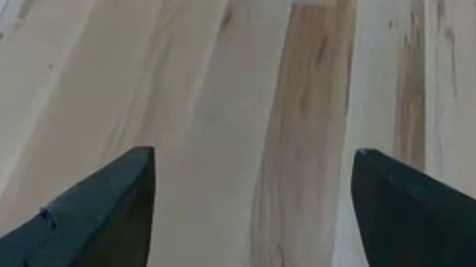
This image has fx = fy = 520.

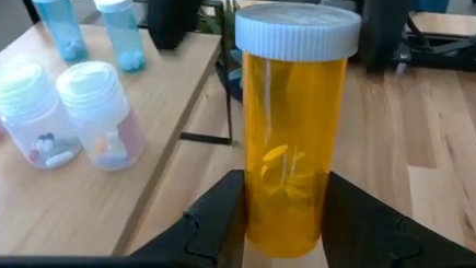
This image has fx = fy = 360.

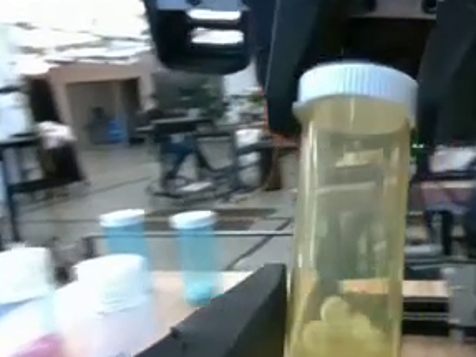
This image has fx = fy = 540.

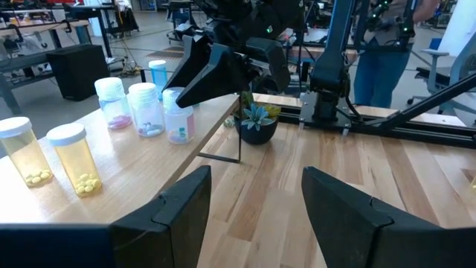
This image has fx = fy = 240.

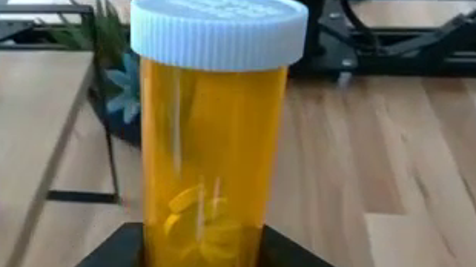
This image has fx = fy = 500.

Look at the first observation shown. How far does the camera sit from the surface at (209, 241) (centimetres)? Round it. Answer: 27
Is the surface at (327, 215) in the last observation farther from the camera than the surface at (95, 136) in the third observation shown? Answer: no
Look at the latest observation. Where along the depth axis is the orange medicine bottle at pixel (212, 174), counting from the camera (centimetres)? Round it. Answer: 8
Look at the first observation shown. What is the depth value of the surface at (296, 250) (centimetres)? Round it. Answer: 27
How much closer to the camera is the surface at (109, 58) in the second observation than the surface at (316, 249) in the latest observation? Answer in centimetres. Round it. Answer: 8
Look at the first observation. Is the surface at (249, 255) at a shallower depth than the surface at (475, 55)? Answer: yes
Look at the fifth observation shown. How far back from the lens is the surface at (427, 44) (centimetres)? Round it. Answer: 57
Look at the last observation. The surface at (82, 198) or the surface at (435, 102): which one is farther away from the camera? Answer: surface at (435, 102)
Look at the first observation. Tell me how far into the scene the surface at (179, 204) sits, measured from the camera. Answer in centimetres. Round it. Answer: 28
